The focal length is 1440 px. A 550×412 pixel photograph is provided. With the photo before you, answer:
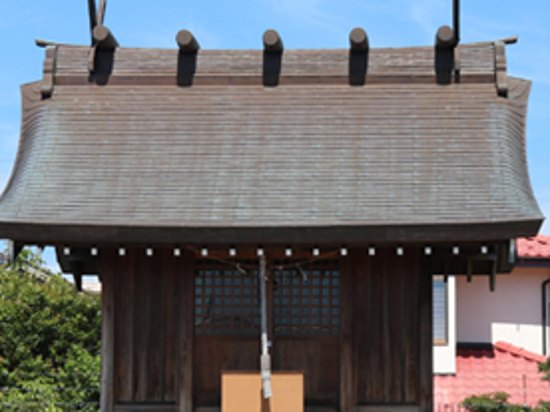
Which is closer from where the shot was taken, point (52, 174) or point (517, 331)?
point (52, 174)

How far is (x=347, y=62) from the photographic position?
15917mm

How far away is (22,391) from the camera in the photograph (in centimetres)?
2077

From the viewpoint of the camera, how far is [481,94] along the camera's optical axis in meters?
15.6

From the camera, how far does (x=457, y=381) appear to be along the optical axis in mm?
24867

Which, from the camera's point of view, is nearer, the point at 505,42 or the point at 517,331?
the point at 505,42

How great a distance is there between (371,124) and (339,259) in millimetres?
1507

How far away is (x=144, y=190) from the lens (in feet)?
47.0

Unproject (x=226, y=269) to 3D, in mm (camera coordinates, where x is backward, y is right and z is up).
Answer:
(-14978, -510, -661)

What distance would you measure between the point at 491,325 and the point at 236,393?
1370cm

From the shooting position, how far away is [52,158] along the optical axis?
587 inches

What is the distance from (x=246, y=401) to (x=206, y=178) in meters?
2.26

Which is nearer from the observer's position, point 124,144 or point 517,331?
point 124,144

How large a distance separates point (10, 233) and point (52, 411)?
6.09 meters

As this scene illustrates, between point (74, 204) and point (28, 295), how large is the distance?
881 cm

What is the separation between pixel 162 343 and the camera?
14.9 metres

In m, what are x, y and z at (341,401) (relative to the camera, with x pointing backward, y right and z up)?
(-14.70, 0.67, -1.97)

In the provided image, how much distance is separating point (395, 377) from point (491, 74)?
348 cm

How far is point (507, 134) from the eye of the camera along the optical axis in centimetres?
1511

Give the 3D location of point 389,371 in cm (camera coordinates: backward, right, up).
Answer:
(-1479, 116, -168)

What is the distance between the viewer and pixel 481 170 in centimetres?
1446
